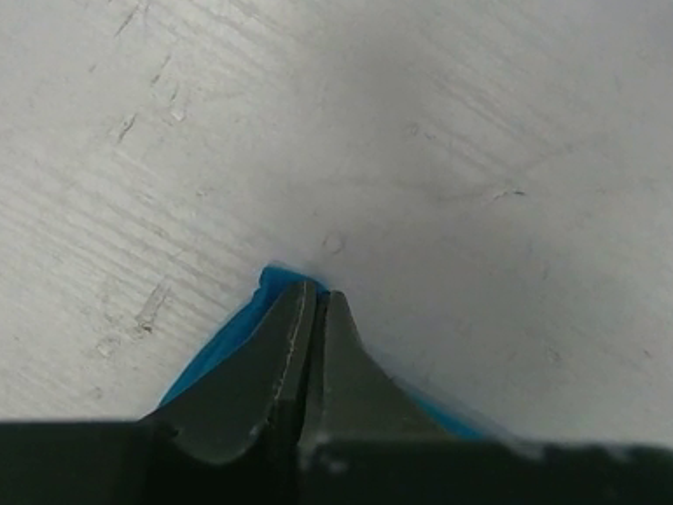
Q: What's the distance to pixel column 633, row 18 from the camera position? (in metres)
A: 0.136
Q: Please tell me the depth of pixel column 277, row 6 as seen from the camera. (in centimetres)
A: 13.8
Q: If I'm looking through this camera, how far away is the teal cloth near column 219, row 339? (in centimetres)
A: 15.9
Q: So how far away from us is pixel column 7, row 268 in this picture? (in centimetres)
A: 15.6
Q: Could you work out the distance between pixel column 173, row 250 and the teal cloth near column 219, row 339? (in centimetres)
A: 2.3
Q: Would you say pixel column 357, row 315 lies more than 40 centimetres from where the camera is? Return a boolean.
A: false
